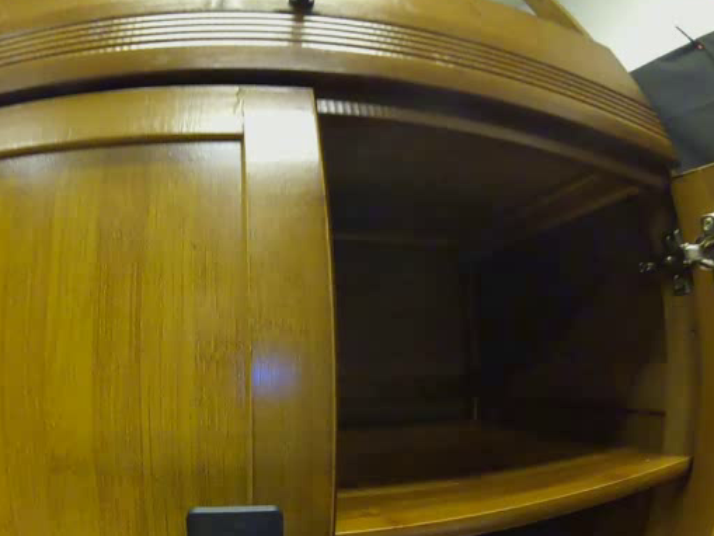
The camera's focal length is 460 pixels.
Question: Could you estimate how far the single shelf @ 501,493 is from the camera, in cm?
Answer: 21.2

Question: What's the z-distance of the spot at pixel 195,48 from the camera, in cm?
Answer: 18.6

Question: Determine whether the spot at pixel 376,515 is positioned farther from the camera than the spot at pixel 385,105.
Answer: No

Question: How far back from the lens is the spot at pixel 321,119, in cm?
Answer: 21.2

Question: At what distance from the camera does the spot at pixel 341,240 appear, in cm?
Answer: 52.1

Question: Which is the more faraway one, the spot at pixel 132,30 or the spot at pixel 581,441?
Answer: spot at pixel 581,441

